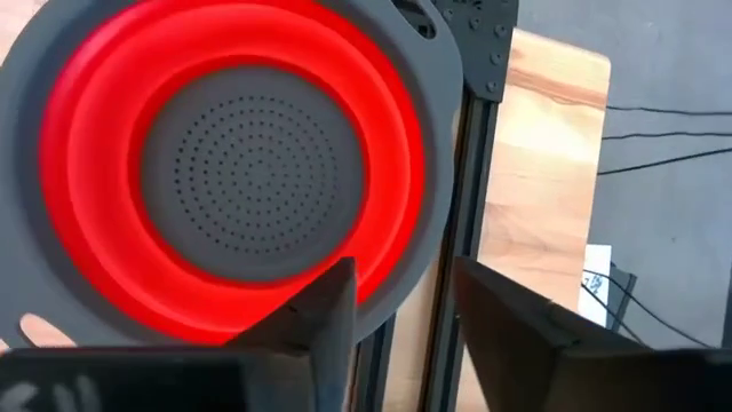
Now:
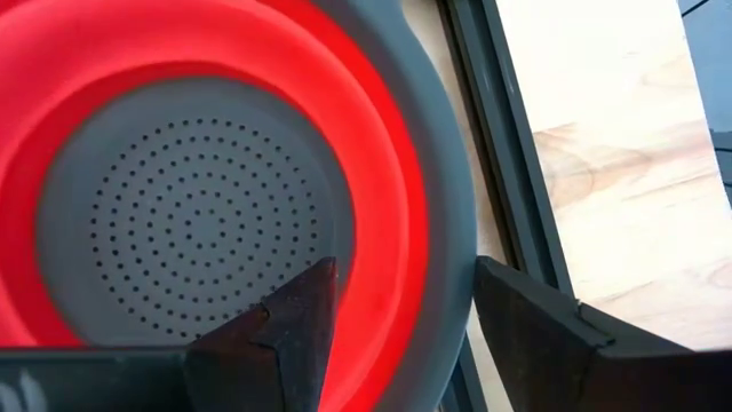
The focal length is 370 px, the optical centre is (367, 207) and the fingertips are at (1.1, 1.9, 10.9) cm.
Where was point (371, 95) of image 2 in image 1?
[407, 132]
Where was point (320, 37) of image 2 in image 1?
[385, 79]
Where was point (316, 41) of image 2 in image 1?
[381, 80]
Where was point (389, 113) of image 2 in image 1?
[414, 154]
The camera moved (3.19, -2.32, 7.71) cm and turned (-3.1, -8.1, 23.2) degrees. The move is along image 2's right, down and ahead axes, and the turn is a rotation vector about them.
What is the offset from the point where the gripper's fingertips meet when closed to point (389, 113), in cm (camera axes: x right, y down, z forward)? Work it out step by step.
In image 1: (414, 154)
Lens distortion: small
Without the rotation = (414, 154) rotated by (3.1, 8.1, -23.2) degrees = (438, 107)
Disparity in x = 438 − 389 = 49 px
Pixels from centre = 438 − 367 = 71 px
Depth = (focal length × move right − pixels from centre × move ahead) ÷ disparity = (370 × 3.19 − 71 × 7.71) ÷ 49 = (1180.3 − 547.41) ÷ 49 = 632.89 ÷ 49 = 12.9 cm
Right of the camera = (x − centre x) × depth ÷ focal length = (389 − 367) × 12.9 ÷ 370 = 0.8 cm
Down from the camera = (y − centre y) × depth ÷ focal length = (113 − 207) × 12.9 ÷ 370 = -3.3 cm
Offset = (right, down, depth) − fingertips = (0.8, -3.3, 12.9) − (1.1, 1.9, 10.9) = (-0.3, -5.2, 2.0) cm
Is that point where the fingertips would close? no
